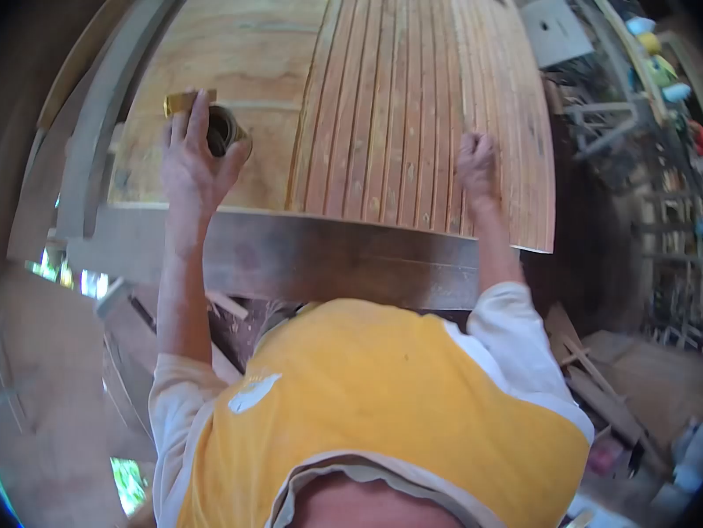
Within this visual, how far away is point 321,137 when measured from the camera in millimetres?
429

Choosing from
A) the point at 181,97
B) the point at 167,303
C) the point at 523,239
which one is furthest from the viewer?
the point at 523,239

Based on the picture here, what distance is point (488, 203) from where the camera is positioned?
1.371ft

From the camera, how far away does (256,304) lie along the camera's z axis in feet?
4.245

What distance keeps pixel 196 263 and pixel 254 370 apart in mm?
149

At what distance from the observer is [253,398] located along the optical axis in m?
0.223

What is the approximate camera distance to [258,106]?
0.405 m

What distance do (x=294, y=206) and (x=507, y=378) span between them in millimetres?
385

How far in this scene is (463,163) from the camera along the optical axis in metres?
0.421

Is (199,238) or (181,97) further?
(199,238)

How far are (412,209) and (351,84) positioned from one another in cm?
26.7

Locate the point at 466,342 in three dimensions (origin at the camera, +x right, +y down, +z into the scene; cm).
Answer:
(11.7, 8.0, 24.9)

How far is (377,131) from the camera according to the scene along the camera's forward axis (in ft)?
1.465

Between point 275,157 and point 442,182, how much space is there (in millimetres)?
302

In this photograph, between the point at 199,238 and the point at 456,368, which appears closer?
the point at 456,368

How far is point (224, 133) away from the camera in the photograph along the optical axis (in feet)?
0.962

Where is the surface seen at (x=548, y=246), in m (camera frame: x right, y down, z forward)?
(0.476, -0.042, 0.523)

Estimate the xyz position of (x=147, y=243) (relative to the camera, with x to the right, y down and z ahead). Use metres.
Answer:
(-0.460, -0.046, 0.481)

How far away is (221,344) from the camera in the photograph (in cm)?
120.3

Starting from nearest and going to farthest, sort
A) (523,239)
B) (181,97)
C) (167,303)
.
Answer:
(181,97) → (167,303) → (523,239)

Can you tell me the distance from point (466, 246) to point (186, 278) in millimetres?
551

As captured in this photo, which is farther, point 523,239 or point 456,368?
point 523,239

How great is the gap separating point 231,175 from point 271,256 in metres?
0.234
